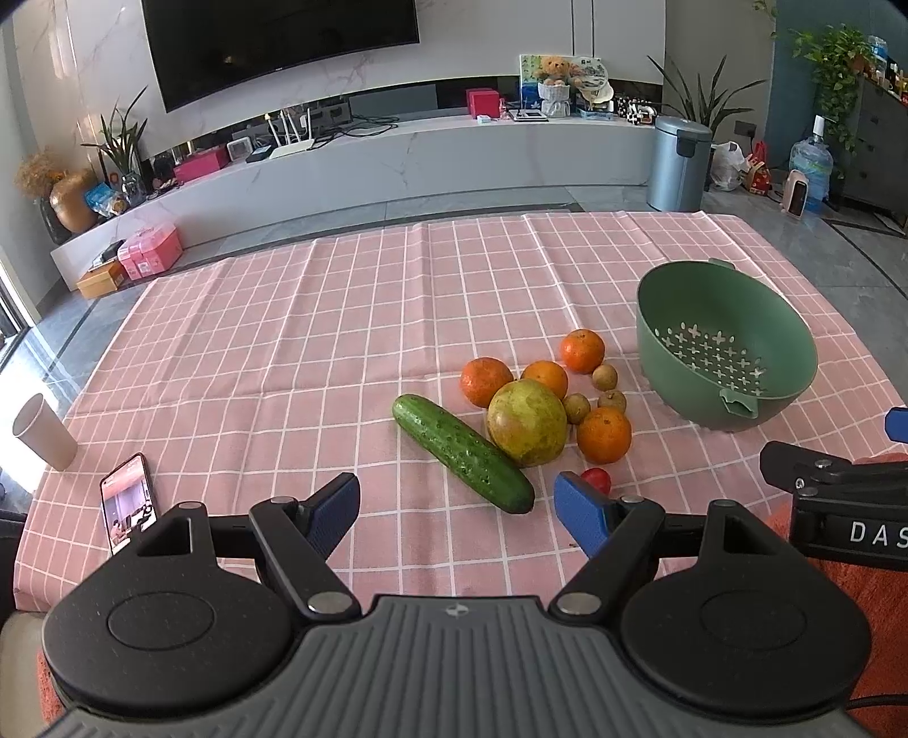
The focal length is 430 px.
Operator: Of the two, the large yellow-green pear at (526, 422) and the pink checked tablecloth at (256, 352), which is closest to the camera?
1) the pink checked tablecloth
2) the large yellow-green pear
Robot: 2
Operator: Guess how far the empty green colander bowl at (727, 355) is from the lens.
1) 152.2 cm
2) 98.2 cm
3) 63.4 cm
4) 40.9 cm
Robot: 4
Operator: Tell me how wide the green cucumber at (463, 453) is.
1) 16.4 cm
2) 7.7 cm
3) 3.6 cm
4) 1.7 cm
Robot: 3
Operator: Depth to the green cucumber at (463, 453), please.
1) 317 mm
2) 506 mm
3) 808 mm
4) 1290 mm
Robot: 1
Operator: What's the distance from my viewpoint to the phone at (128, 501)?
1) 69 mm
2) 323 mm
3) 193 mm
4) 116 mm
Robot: 2
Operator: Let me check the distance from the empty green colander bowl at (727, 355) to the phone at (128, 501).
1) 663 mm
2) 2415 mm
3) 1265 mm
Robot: 1
